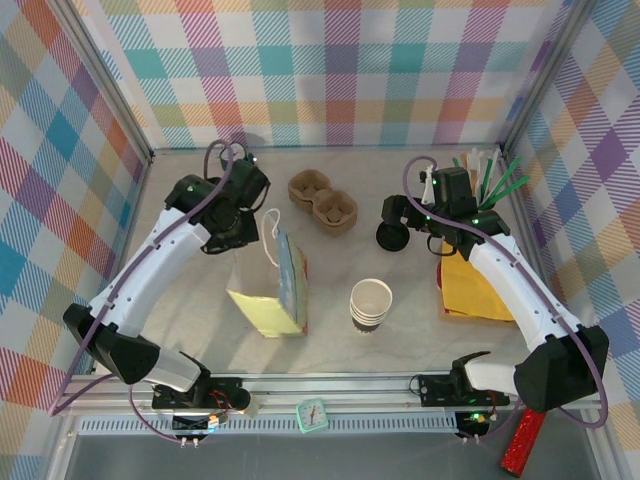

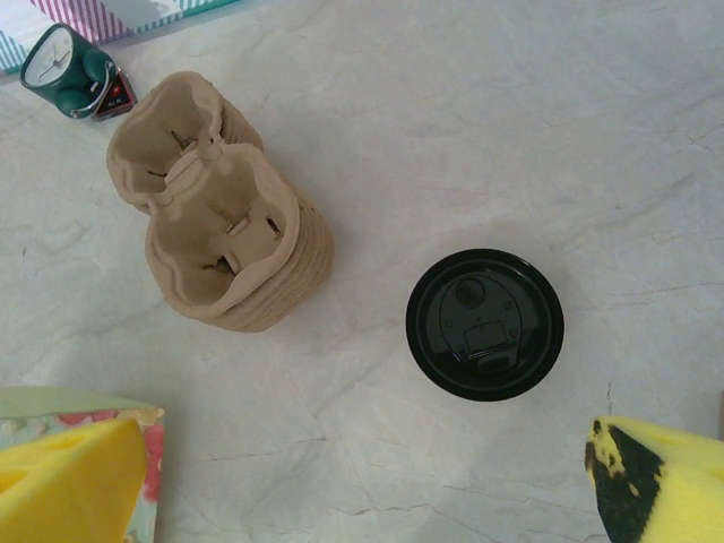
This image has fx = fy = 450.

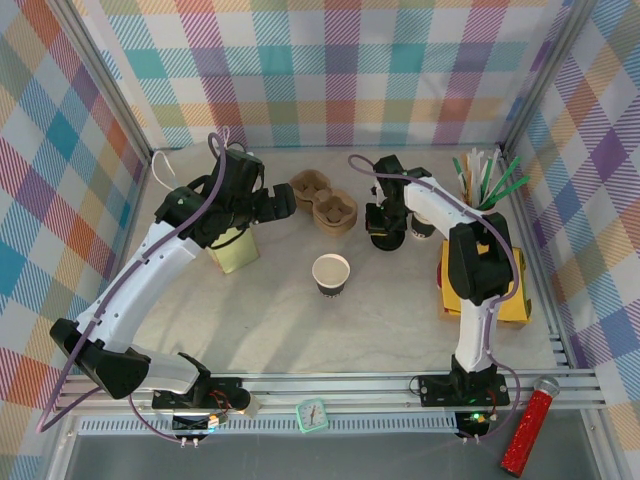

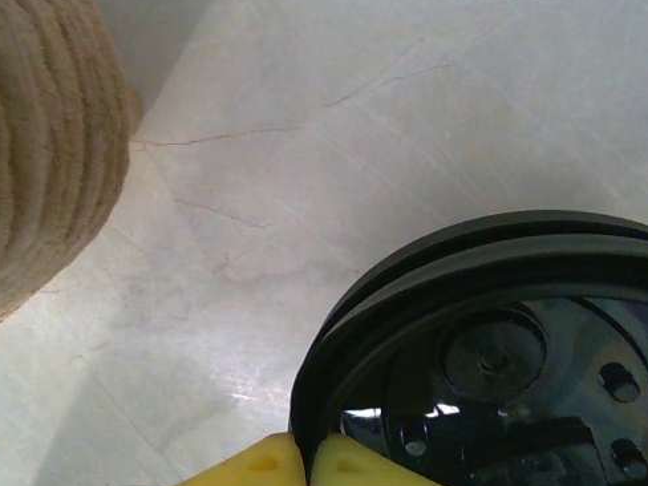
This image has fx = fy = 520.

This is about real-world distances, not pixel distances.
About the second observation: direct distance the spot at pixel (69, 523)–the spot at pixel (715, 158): 0.353 m.
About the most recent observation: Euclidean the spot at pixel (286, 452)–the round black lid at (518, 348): 0.048 m.
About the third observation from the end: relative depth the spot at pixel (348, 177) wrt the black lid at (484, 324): 0.092 m.
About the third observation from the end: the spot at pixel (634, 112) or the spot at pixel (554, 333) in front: The spot at pixel (554, 333).
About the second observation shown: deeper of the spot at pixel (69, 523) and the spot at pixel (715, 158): The spot at pixel (715, 158).
